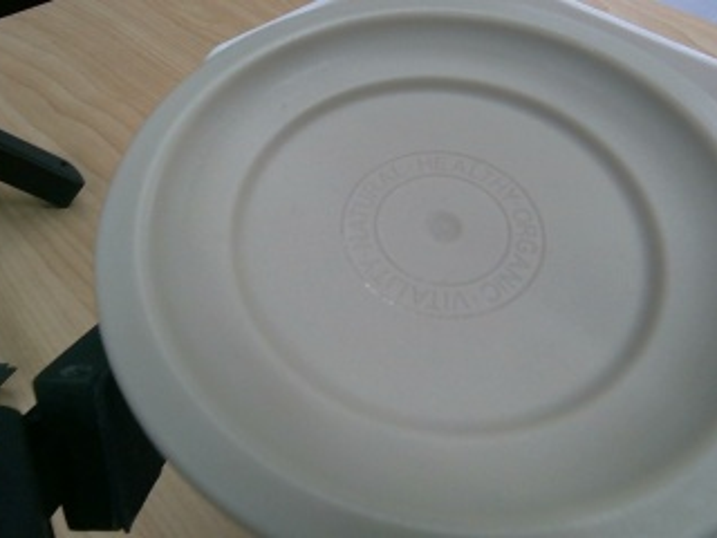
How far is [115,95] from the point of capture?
0.295m

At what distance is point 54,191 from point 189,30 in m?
0.170

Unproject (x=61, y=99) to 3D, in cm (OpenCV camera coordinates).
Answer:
(-17.7, -10.1, 29.2)

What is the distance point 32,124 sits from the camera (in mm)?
279

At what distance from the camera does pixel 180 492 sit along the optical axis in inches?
6.55

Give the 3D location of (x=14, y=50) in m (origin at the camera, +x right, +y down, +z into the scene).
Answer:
(-0.225, -0.143, 0.322)

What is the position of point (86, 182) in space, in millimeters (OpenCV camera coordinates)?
(-140, -44, 252)

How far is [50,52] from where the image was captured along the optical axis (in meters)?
0.321

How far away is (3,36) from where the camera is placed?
1.086 feet

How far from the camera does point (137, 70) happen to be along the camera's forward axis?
0.310 metres

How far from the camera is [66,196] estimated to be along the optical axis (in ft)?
0.769

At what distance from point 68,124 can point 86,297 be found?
126 mm

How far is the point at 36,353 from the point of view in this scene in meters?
0.196

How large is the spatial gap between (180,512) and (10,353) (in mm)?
99

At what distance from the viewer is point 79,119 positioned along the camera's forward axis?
11.07 inches
